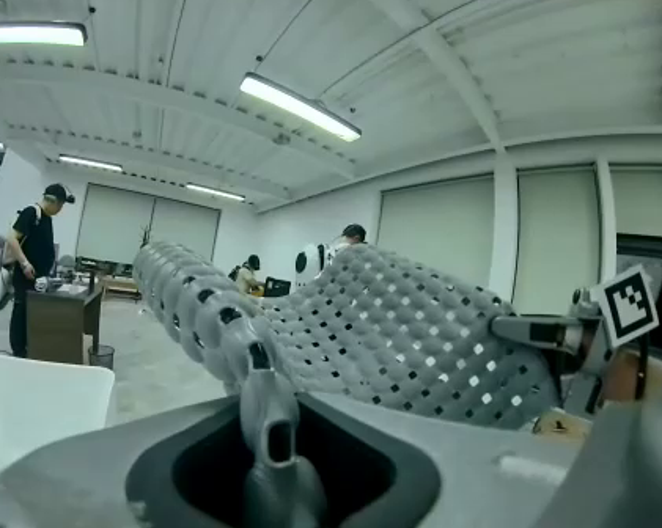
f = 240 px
(1) What's the distance to the dark cabinet at [60, 321] from the camera position? Round it. Tell me briefly.
Solution: 0.9 meters.
(2) What's the distance to the spot at [91, 209] from the camera position? Round it. Tell me briefly.
Solution: 3.2 meters.
(3) What's the distance to the spot at [319, 167] from the camera position? Round it. Tell me briefly.
Solution: 3.4 meters.
